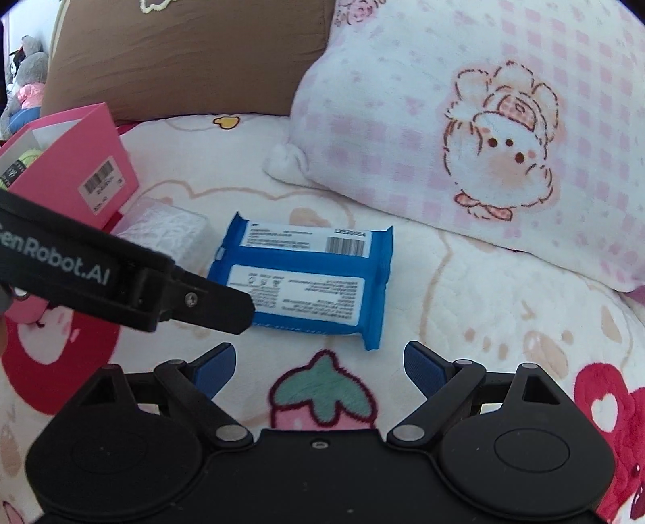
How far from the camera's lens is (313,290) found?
0.585ft

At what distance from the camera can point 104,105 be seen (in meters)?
0.187

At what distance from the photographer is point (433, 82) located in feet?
0.590

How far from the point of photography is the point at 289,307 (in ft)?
0.577

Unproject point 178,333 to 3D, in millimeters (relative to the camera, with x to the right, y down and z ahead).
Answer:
(-95, 37, 185)

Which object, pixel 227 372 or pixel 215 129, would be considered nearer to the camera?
pixel 227 372

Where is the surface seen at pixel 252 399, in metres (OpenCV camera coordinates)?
(-0.039, 0.070, 0.161)

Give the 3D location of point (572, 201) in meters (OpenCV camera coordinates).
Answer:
(0.203, -0.062, 0.171)

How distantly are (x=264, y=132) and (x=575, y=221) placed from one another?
322 millimetres

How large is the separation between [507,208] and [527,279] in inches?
2.27

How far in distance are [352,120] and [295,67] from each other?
13.2 cm

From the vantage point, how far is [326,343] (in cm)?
17.8

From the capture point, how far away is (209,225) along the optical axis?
208 millimetres

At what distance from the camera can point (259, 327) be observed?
18.6cm

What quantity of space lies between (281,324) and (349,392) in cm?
5.6

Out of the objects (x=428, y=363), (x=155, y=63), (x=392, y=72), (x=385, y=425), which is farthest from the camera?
(x=155, y=63)

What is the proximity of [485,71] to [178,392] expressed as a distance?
0.266 m

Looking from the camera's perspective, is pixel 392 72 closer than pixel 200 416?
No

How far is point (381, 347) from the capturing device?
175mm

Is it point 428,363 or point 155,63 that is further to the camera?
point 155,63

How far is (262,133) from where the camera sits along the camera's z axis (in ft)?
0.996

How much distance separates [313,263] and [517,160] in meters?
0.170

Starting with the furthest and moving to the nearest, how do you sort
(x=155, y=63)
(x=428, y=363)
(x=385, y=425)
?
1. (x=155, y=63)
2. (x=385, y=425)
3. (x=428, y=363)
